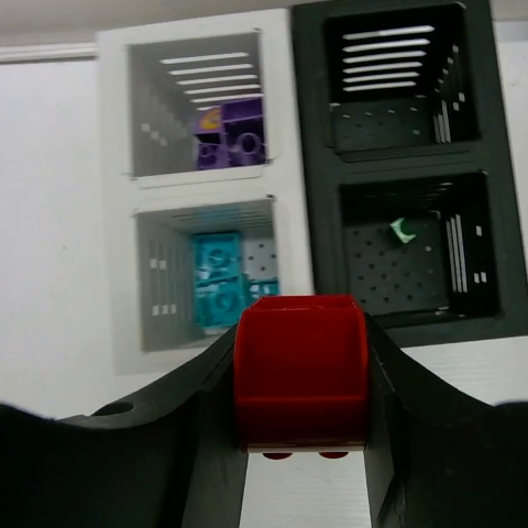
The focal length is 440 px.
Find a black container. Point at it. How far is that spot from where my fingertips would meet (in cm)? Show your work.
Where the fingertips would meet: at (308, 323), depth ≈ 14.9 cm
Black container: at (413, 197), depth ≈ 26.5 cm
Forward = object depth - fingertip depth = 26.5 - 14.9 = 11.6 cm
Right of the fingertips ≈ 6.0 cm
Down from the fingertips ≈ -6.2 cm
Total distance = √(forward² + right² + down²) = √(11.6² + 6.0² + (-6.2)²) = 14.5 cm
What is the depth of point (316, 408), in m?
0.102
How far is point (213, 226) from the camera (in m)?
0.284
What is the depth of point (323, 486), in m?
0.341
